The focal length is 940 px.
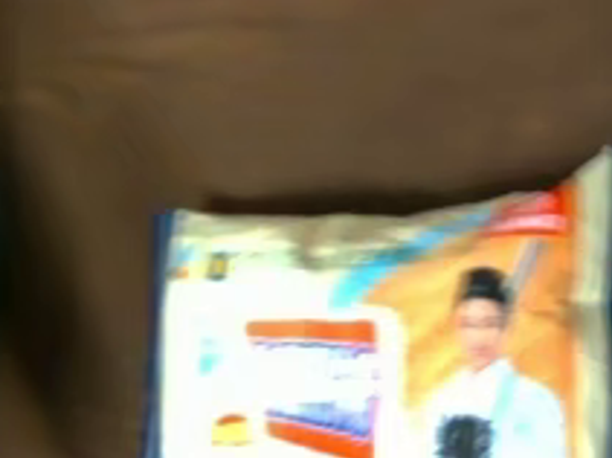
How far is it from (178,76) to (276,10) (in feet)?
0.216

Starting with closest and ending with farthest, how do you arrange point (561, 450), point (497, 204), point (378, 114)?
point (561, 450)
point (497, 204)
point (378, 114)

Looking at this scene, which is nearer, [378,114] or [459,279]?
[459,279]

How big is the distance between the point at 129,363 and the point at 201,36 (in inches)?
5.89

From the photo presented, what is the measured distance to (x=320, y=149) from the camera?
36.4cm

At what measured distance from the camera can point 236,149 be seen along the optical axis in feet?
1.316

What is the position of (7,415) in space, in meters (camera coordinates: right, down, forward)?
(-0.155, 0.100, 0.513)

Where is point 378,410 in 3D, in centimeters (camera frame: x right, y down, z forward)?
(2.1, 5.1, 25.9)

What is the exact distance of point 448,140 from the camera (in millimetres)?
320

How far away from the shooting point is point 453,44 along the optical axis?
0.324 meters

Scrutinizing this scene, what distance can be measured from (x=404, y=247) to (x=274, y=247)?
61mm

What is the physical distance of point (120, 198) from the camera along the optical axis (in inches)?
18.12

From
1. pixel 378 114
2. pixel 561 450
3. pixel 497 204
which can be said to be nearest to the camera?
pixel 561 450

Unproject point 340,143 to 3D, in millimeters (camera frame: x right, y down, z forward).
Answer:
(14, -31, 356)

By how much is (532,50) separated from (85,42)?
27.3 centimetres

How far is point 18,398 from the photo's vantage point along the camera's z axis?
0.508 metres

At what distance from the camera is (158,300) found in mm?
379

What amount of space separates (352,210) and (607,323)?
13.2cm

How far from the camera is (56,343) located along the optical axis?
48.6 centimetres

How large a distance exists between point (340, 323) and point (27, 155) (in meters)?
0.305

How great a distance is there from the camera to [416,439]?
0.815ft

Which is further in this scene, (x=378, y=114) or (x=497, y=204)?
(x=378, y=114)
